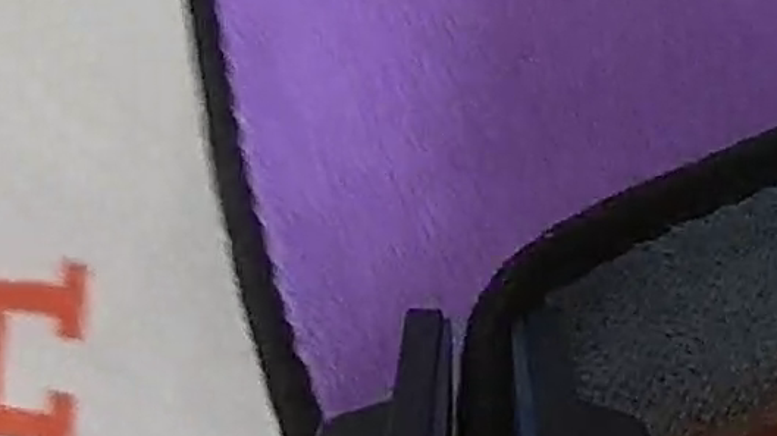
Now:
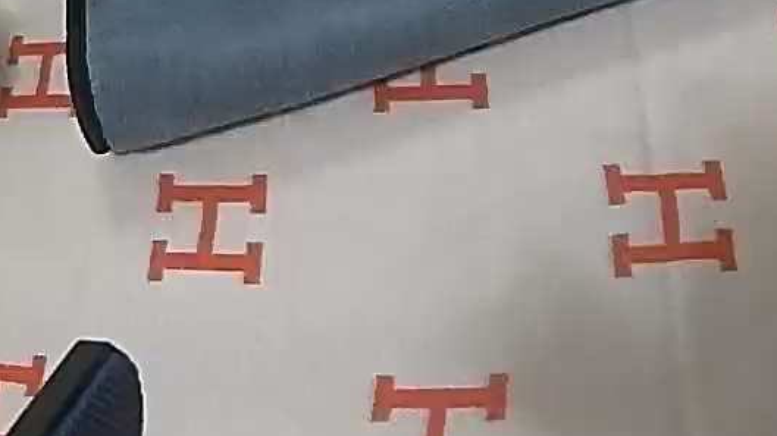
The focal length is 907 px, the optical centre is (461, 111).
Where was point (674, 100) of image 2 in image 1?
out of view
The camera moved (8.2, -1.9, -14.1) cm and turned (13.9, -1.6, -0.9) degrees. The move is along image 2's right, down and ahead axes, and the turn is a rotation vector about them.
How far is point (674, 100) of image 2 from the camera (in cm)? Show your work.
Match in image 1: out of view, so can't triangulate
Estimated depth ≈ 35.3 cm
